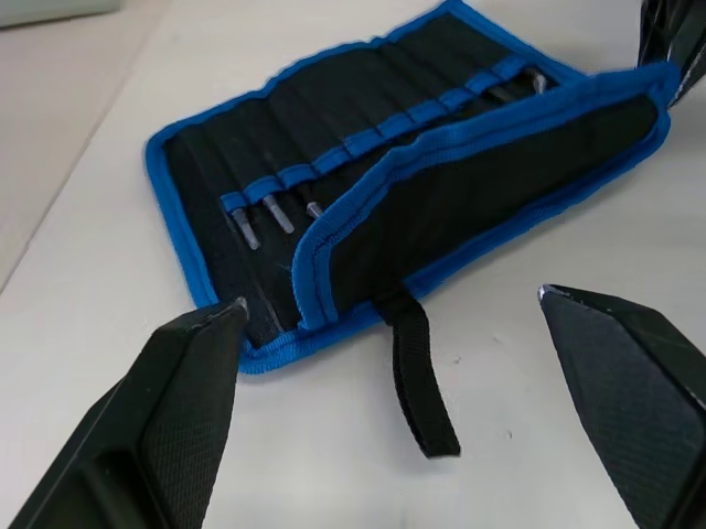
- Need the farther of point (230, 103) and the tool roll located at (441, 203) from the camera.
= point (230, 103)
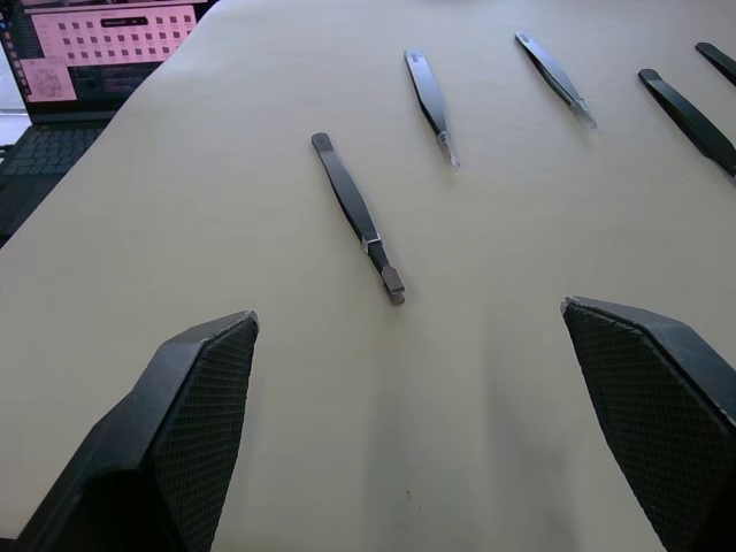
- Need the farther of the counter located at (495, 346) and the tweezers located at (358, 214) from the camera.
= tweezers
